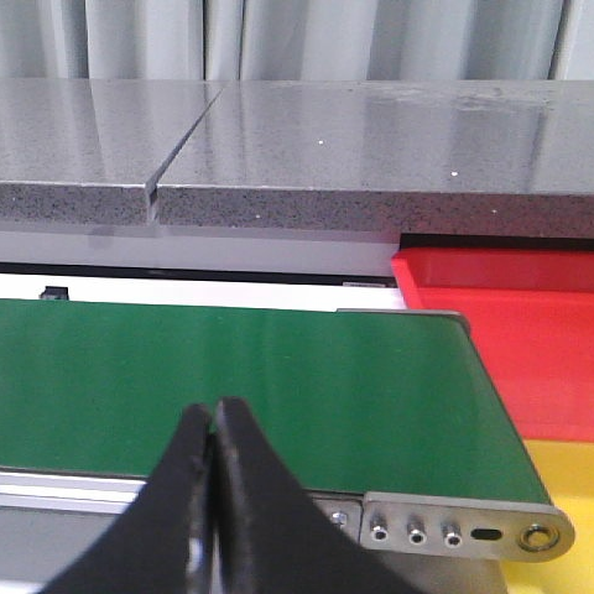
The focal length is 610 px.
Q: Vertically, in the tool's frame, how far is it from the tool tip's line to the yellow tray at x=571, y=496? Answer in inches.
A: Down: 6 inches.
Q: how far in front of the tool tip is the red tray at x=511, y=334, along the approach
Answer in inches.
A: 13 inches.
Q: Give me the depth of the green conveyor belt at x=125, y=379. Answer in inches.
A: 13 inches.
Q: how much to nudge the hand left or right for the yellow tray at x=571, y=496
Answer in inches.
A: Right: 8 inches.
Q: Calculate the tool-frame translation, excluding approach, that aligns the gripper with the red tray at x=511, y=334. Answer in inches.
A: Right: 9 inches; down: 5 inches.
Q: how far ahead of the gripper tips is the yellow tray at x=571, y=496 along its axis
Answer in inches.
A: 7 inches.
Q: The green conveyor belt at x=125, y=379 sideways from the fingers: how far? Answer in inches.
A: Left: 2 inches.
